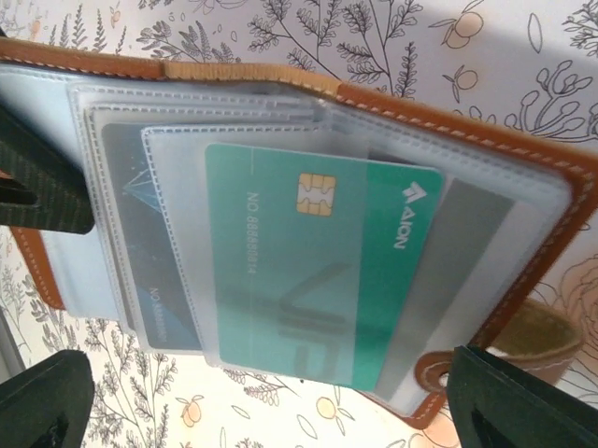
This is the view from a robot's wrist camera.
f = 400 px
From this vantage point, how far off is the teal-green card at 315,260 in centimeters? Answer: 10.1
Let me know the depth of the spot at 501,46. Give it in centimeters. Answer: 14.2
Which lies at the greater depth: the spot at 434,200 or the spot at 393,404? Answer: spot at 393,404
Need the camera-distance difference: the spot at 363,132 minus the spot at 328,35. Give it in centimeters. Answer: -9.2
